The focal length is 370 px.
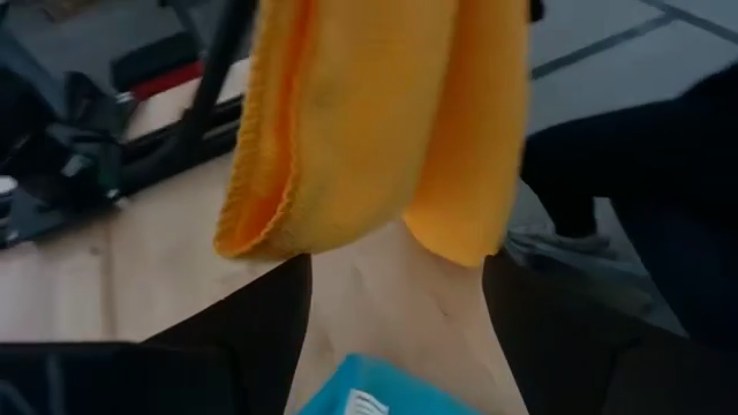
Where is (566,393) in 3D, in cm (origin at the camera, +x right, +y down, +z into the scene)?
(3.8, 3.5, 7.2)

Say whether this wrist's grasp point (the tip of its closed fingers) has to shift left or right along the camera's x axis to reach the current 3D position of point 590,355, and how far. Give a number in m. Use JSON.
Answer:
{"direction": "right", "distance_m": 0.028}

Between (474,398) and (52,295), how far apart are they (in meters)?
0.41

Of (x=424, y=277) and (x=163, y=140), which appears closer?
(x=424, y=277)

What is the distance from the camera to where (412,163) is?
113mm

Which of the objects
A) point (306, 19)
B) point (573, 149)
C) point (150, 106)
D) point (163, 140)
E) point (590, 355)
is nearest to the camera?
point (590, 355)

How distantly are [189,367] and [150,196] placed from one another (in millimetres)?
452

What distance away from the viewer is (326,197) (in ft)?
0.34

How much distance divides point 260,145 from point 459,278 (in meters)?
0.26

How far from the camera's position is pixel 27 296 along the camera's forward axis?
37.4cm

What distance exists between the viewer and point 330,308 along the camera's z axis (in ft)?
1.06

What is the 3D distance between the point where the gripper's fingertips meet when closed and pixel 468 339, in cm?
21.0

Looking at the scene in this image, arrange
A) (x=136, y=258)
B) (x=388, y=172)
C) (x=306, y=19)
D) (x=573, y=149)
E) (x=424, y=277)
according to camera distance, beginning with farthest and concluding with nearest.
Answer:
(x=573, y=149) → (x=136, y=258) → (x=424, y=277) → (x=388, y=172) → (x=306, y=19)

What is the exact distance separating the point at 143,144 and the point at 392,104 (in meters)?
0.46

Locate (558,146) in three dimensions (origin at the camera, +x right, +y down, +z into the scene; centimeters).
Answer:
(36.7, -12.7, 73.1)

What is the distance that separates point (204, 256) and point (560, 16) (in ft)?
7.27

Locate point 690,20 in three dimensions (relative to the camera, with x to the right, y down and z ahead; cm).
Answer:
(150.6, -90.5, 175.0)

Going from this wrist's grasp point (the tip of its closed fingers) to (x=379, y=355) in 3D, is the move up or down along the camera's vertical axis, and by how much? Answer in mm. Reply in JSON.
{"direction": "down", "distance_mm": 95}

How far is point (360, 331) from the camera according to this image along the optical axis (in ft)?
1.01

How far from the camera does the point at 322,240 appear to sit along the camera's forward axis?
0.11m

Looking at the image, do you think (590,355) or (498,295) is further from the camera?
(498,295)

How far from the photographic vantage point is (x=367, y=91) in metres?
0.10

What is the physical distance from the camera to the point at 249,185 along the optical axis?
0.323 feet

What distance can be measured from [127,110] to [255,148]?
0.54 meters

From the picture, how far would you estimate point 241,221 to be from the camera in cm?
10.1

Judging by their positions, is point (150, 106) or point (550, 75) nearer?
point (150, 106)

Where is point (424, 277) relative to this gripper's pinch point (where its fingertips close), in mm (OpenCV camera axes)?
(36, 38, 217)
